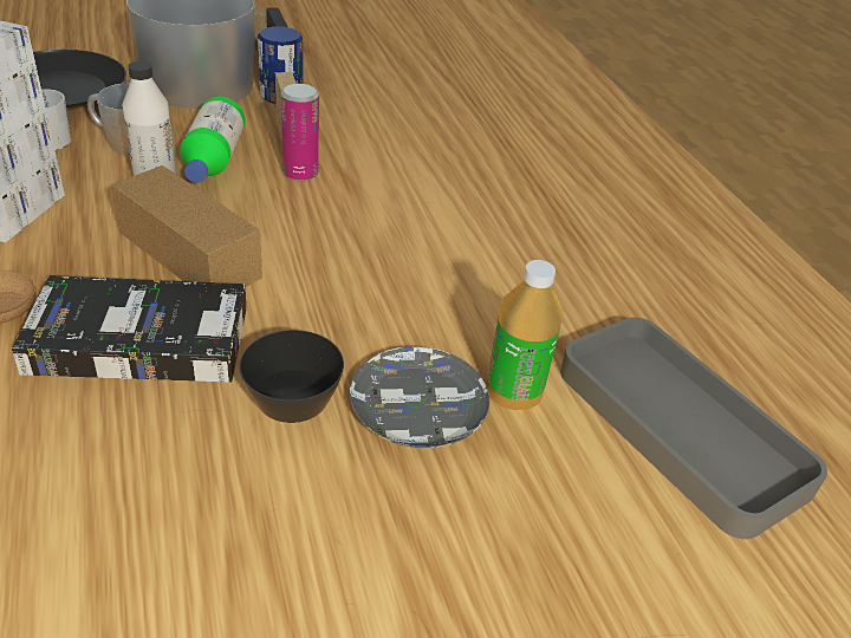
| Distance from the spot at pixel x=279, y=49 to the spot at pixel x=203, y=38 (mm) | 121 |
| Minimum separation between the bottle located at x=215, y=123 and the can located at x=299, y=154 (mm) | 73 |
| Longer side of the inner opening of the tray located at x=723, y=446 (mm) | 270 |
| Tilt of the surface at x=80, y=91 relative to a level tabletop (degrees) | 0 |
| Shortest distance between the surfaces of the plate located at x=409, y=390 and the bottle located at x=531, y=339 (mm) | 6 |
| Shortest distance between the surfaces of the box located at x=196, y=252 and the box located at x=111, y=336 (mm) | 7 |
